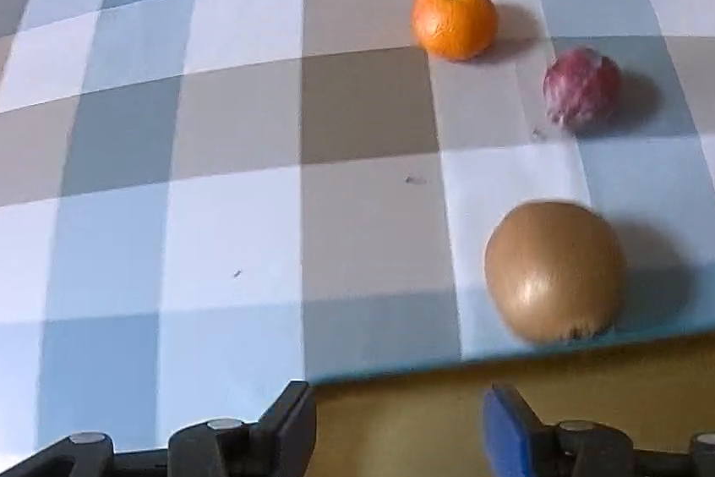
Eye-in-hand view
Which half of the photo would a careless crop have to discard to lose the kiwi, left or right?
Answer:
right
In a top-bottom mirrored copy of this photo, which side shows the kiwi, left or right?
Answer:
right
